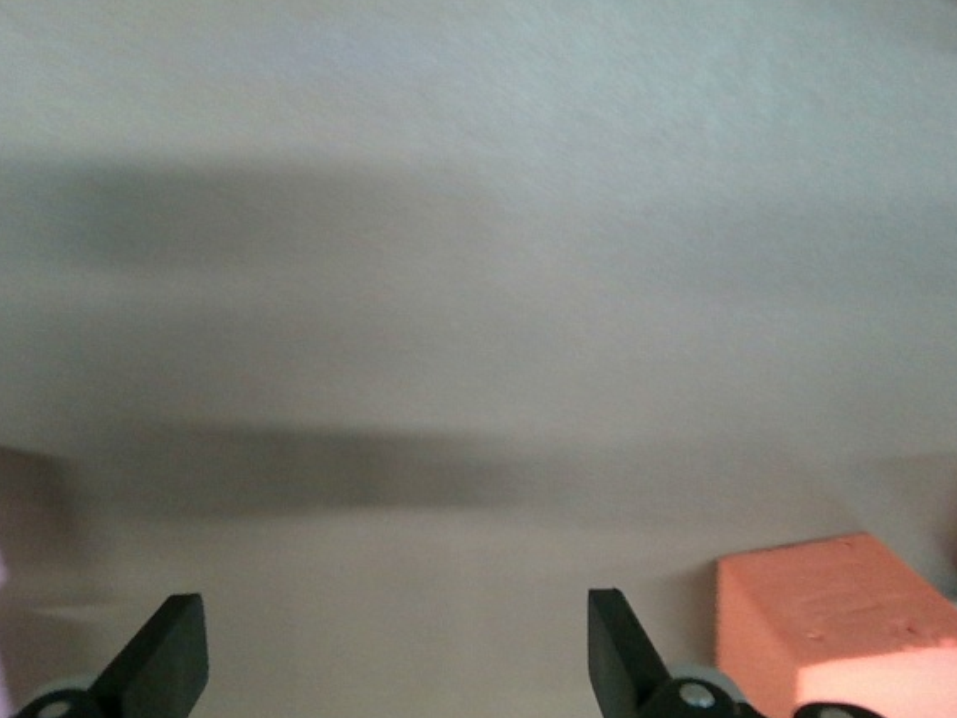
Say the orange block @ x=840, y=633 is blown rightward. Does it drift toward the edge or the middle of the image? the edge
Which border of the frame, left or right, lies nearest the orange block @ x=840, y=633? right
